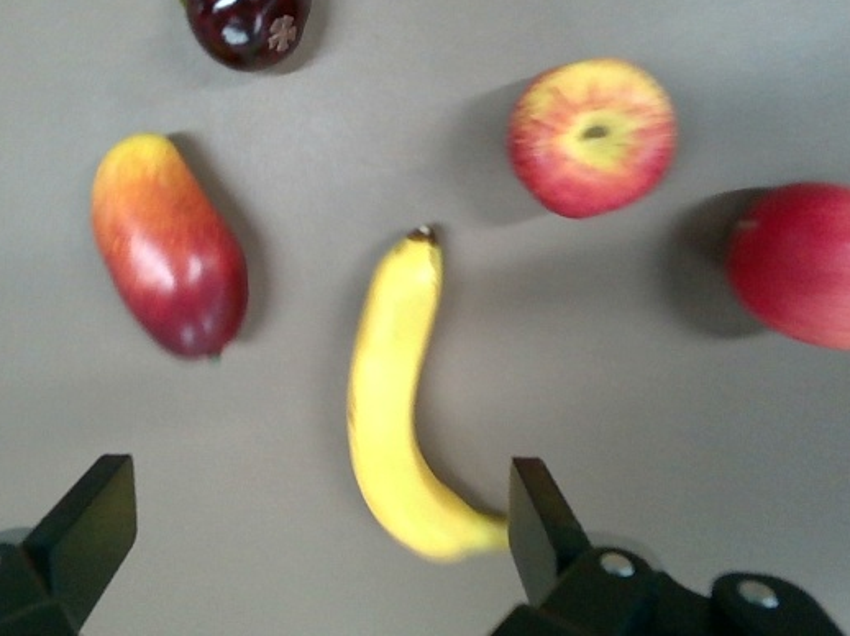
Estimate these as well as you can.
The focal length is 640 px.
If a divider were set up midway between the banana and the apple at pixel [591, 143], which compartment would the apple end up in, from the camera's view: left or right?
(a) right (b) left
a
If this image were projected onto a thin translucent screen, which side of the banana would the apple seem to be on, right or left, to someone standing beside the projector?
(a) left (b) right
b
